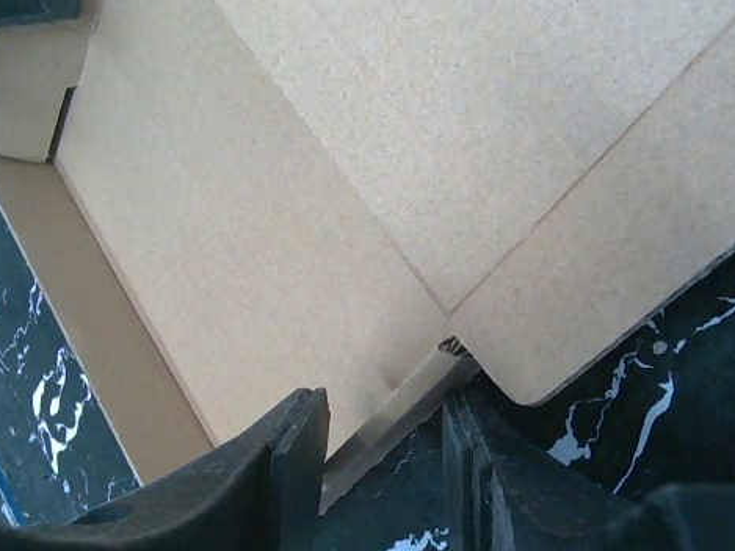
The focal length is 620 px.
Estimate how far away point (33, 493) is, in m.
0.34
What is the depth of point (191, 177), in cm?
20.7
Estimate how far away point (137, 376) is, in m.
0.23
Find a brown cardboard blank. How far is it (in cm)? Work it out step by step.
Pixel: (159, 431)
Edges: (60, 320), (120, 286)
Span in the image = sqrt((120 - 60)**2 + (320 - 286)**2) = 69 px
Physical span ~ 2.5 cm
Distance from the camera = focal length * physical span / span in the image = 620 * 2.5 / 69 = 22.5 cm
